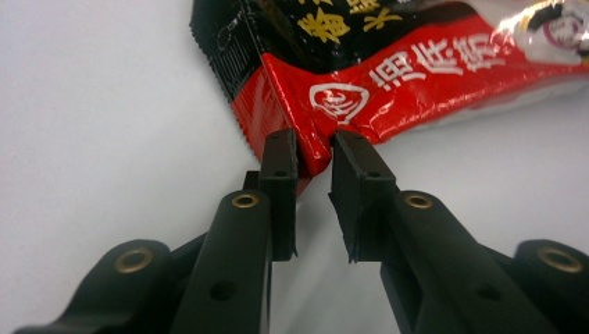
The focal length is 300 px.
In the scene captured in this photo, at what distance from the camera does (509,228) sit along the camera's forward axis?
0.134m

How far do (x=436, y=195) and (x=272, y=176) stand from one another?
0.094 metres

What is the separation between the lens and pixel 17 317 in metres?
0.100

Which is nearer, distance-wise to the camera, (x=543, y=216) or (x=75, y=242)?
(x=75, y=242)

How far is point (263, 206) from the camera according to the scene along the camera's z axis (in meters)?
0.071

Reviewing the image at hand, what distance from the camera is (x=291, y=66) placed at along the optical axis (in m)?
0.109

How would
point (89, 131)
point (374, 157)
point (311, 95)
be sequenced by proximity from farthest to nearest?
1. point (89, 131)
2. point (311, 95)
3. point (374, 157)

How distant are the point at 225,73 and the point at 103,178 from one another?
0.067 m

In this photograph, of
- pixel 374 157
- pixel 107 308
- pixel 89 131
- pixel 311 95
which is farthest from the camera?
pixel 89 131

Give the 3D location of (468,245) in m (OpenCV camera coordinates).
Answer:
(0.034, 0.015, 0.059)

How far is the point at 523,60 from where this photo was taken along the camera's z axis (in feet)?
0.414

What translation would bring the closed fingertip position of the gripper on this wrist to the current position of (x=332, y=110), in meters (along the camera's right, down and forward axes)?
(0.009, -0.016, 0.002)

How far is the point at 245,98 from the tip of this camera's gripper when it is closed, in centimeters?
3.7

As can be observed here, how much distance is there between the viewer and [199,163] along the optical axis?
0.426 ft

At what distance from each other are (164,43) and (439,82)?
0.135 metres

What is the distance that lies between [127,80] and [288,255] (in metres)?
0.121

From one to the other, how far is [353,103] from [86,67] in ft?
0.432

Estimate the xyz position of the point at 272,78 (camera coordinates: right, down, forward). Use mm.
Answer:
(-8, -31, 104)

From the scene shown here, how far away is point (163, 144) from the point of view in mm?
133

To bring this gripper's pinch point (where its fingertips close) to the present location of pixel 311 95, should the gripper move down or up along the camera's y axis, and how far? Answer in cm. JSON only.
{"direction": "up", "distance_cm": 2.2}

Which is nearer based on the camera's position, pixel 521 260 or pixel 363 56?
pixel 521 260

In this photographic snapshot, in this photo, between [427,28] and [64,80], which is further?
[64,80]

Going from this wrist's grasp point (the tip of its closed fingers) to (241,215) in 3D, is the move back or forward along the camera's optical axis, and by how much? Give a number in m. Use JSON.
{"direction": "back", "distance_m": 0.039}

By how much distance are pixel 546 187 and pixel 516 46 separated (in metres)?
0.069

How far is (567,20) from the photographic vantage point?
0.425ft

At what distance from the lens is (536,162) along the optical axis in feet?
0.491

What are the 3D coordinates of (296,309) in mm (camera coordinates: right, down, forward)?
(1, 54, 113)
